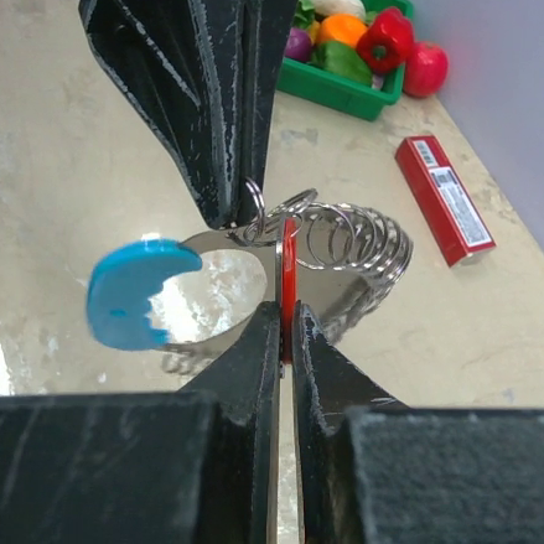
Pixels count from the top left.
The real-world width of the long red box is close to 6.4 cm.
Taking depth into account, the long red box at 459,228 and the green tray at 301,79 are 29.6 cm apart.
